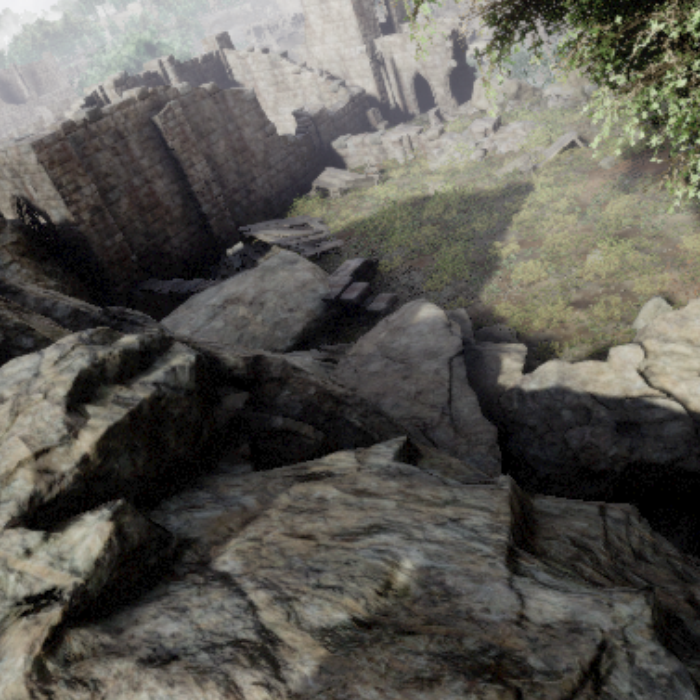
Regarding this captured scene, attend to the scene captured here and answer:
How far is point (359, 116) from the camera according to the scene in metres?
35.1

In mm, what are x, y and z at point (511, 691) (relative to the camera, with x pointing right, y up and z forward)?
(726, -1479, 2716)

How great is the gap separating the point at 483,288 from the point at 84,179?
14802mm

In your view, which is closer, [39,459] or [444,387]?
[39,459]

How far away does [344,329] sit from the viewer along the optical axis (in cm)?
1792

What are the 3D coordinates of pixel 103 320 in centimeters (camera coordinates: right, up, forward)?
(-389, 56, 1027)

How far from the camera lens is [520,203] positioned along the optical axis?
20.1 metres

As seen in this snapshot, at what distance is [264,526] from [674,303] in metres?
11.6

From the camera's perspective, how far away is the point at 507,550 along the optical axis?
380 centimetres

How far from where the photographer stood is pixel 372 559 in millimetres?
3894

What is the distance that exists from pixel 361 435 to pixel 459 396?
2.85 meters

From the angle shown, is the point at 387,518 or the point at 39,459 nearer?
the point at 387,518

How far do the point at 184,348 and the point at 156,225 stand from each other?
18.9m

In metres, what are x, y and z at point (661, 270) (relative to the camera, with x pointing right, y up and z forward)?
(7.91, 2.02, 13.95)

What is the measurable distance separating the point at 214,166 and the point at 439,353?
1862 centimetres

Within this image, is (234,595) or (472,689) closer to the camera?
(472,689)

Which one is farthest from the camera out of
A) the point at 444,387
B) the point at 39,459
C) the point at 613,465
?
the point at 444,387

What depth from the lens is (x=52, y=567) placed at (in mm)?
4337

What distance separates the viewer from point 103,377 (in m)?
6.64

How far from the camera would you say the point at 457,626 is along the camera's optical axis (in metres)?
3.16

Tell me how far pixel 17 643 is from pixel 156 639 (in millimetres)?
800

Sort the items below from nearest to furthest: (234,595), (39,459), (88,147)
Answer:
(234,595) < (39,459) < (88,147)

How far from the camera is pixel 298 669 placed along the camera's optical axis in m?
3.16
